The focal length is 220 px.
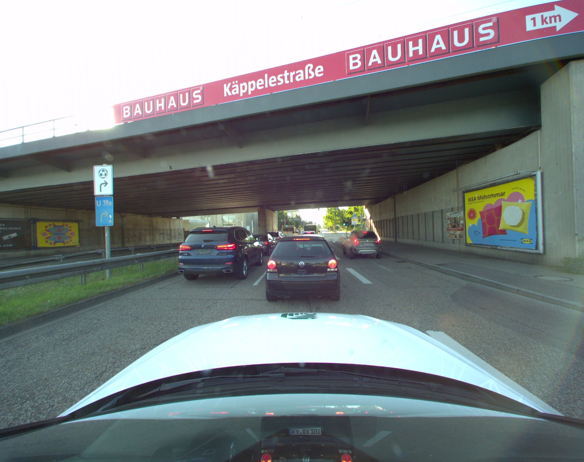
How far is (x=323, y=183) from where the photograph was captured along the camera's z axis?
16843mm

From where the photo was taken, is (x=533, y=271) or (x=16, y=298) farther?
(x=533, y=271)

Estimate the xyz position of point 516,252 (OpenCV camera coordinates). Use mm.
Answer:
(8425, 876, 8358)

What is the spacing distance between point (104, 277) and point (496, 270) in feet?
41.2

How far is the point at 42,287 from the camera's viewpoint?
5.85m

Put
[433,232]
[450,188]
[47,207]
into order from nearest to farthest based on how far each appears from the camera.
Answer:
1. [450,188]
2. [433,232]
3. [47,207]

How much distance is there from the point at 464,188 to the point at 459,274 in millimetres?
6242

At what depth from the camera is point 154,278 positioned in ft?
22.7

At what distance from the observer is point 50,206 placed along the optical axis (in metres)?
22.7

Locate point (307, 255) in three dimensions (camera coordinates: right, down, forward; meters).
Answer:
(0.23, 0.53, 4.48)

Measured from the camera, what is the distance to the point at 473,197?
1045 centimetres

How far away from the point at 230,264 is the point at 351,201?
2496 centimetres

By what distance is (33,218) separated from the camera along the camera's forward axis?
20815 millimetres

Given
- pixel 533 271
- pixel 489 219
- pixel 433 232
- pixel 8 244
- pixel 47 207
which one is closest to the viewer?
pixel 533 271

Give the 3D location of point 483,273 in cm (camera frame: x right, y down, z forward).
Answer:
(567, 132, 662)

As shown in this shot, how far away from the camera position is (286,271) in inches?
176

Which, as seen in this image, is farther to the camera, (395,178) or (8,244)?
(8,244)

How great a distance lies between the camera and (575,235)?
6.45 metres

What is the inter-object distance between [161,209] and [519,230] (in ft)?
112

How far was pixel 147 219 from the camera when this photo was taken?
34.6 m

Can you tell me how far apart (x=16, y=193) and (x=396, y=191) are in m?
31.2

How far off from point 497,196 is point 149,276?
13.5 metres

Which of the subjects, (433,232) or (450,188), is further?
(433,232)
